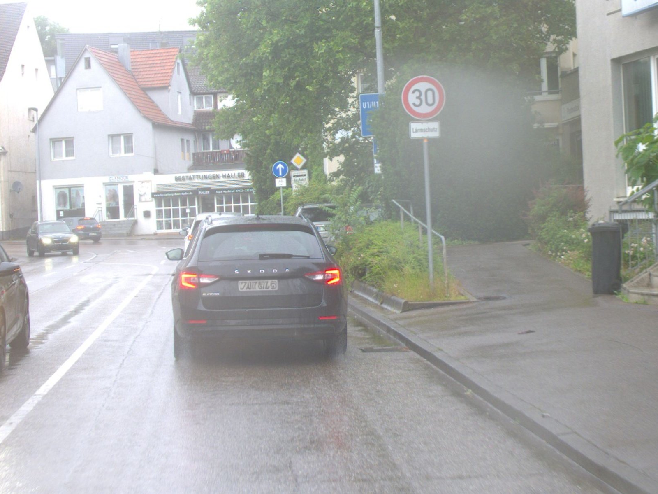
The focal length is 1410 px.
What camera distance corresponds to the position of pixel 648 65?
2414 centimetres

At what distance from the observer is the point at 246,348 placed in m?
13.4

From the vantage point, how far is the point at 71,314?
22725mm

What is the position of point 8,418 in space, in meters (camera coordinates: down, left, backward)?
(1.32, 2.49, -10.99)

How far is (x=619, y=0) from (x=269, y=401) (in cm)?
1483

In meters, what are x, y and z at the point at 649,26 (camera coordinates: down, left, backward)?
(-3.57, -5.24, -22.94)

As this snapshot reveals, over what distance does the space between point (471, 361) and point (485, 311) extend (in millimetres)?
5462

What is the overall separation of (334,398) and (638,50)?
1234 cm

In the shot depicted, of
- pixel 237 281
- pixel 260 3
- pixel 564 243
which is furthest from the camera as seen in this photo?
pixel 260 3

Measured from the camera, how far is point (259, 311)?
1324cm

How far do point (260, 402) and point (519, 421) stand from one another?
2.27 meters

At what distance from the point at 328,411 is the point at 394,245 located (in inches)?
460

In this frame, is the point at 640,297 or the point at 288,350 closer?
the point at 288,350

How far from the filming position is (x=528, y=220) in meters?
26.9

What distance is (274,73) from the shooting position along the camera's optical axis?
114 ft

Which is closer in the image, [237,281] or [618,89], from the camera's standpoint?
[237,281]

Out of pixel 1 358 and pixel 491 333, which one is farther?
pixel 491 333

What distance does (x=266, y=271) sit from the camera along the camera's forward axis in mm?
13138

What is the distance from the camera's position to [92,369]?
47.4 ft

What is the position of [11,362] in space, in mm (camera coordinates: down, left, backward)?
(1125, 3119, -13867)

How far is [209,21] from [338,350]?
27.0m

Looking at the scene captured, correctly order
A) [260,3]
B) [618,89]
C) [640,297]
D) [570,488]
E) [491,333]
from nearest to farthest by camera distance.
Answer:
[570,488] < [491,333] < [640,297] < [618,89] < [260,3]

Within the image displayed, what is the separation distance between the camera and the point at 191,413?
11033 mm
